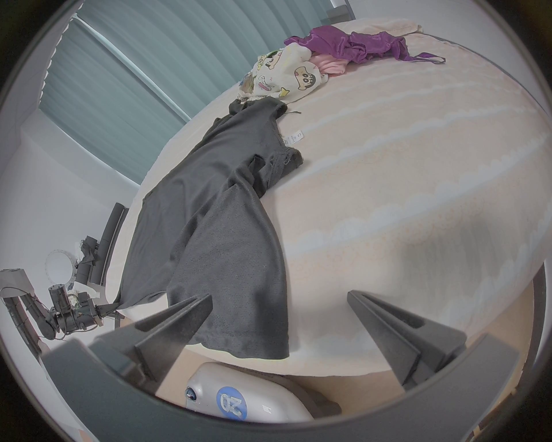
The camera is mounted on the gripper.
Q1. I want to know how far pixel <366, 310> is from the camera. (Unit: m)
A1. about 0.063 m

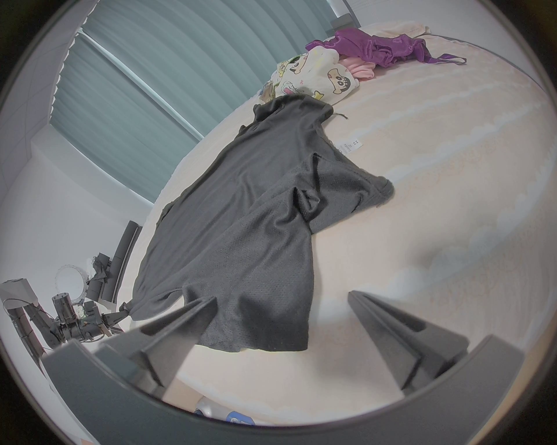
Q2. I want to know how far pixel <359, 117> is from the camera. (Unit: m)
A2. about 0.155 m

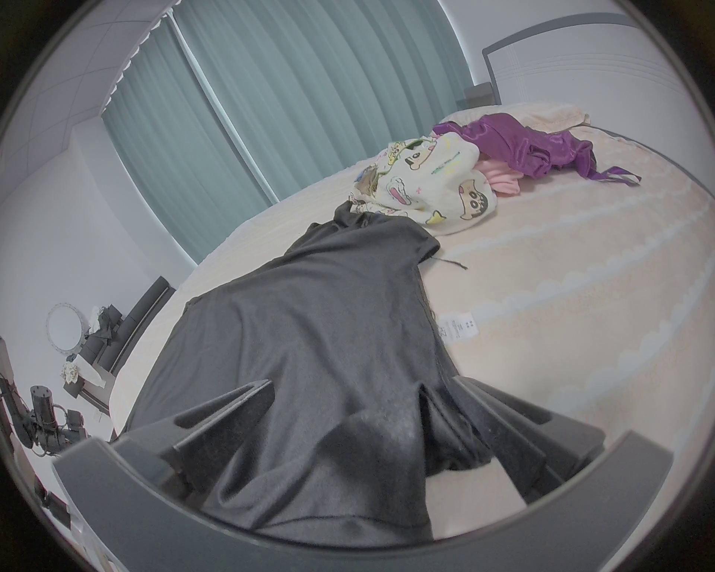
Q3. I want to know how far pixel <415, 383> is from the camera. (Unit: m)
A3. about 0.114 m

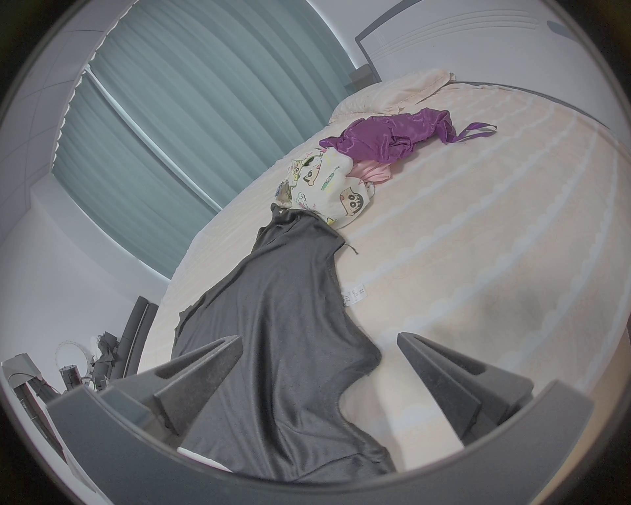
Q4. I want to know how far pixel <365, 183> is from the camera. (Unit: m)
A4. about 0.310 m

